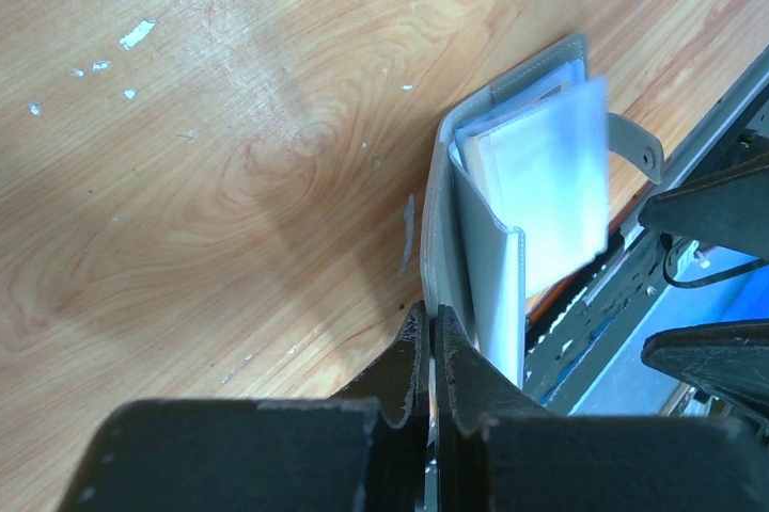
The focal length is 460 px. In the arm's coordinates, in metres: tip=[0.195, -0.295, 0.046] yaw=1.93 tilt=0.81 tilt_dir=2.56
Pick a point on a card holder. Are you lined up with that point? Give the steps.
Card holder: at (468, 240)
Going straight down, the gripper lands at: (365, 270)
Gap right in the image ≈ 0.022 m
Gap up in the image ≈ 0.018 m
Image right, in the arm's axes = (cos(yaw), sin(yaw)) = (cos(1.93), sin(1.93)) = (-0.352, 0.936)
Image up, in the arm's axes = (-sin(yaw), cos(yaw)) = (-0.936, -0.352)
Move = gap right * image right + gap up * image up = 0.022 * (-0.352, 0.936) + 0.018 * (-0.936, -0.352) = (-0.025, 0.014) m
New position = tip + move = (0.195, -0.295) + (-0.025, 0.014) = (0.170, -0.281) m
Distance to move = sqrt((-0.025)^2 + 0.014^2) = 0.029 m
Lined up (within 0.02 m)? 0.029 >= 0.02, so no
